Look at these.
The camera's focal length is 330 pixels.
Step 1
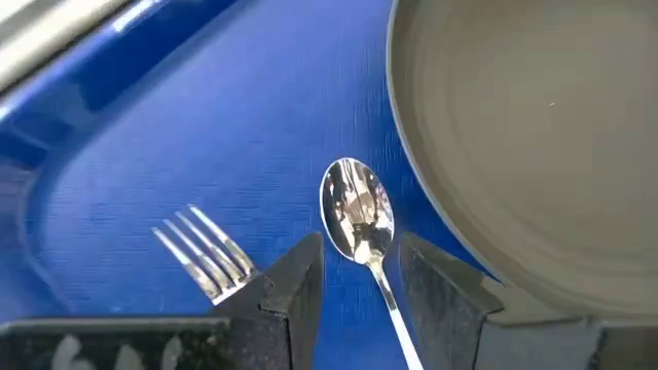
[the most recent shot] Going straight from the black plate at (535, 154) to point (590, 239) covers 56 millimetres.
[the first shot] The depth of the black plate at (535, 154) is 196 millimetres.
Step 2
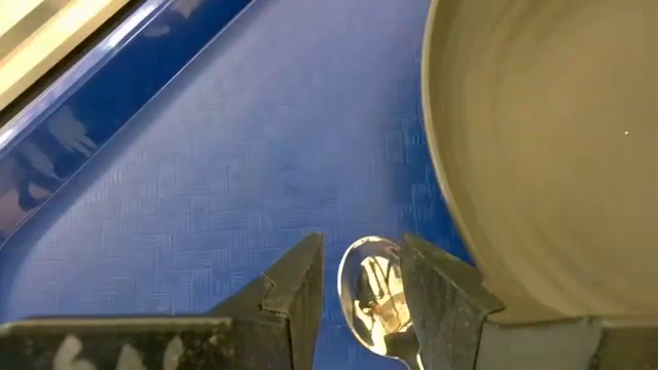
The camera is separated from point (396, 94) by 169 millimetres.
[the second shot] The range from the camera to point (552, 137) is 154 millimetres.
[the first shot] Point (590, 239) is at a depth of 184 millimetres.
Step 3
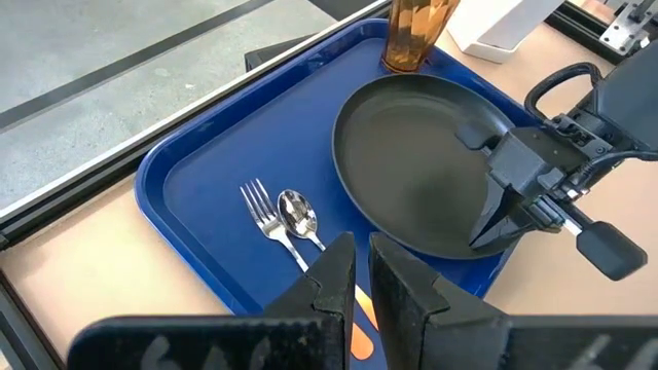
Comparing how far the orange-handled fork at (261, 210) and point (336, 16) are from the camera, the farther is point (336, 16).
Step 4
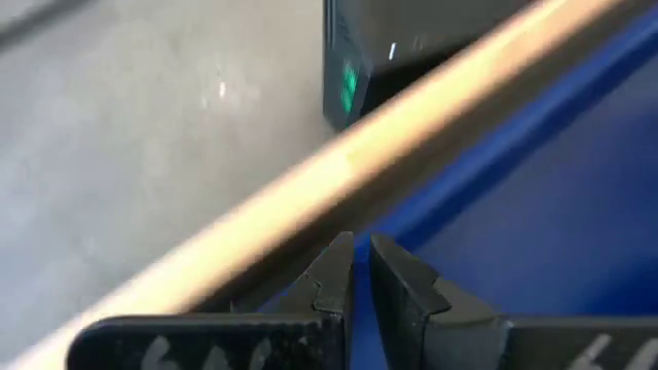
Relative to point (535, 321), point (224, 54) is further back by 1064 millimetres.
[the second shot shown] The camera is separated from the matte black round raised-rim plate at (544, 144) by 153 millimetres.
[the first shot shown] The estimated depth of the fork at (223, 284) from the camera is 179 millimetres.
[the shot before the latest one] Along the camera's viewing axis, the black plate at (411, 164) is 423 millimetres out.
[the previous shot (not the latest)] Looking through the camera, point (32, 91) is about 1411 millimetres away.
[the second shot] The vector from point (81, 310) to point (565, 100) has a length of 244 millimetres.
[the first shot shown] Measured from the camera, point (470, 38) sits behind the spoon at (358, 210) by 28 millimetres.
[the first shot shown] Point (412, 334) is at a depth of 174 millimetres.
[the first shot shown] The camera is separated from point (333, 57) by 216 millimetres.
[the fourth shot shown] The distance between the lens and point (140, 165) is 1014 millimetres.
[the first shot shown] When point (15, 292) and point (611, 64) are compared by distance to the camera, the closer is point (15, 292).
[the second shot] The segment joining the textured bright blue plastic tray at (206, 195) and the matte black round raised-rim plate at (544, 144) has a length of 161 millimetres.
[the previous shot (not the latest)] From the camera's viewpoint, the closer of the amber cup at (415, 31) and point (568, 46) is the amber cup at (415, 31).
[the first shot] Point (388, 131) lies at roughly 200 millimetres from the camera.
